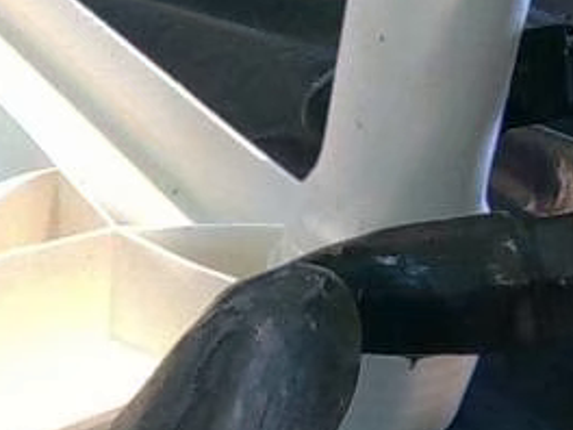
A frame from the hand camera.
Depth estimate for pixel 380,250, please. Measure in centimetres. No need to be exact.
Around 14 cm
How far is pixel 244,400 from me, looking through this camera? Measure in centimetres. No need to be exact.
Around 7 cm
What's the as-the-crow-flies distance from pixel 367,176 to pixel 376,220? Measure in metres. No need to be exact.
Around 0.01 m
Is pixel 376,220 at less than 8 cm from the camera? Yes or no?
No
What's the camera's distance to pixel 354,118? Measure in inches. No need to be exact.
Around 7 in
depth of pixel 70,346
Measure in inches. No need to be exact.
Around 8 in
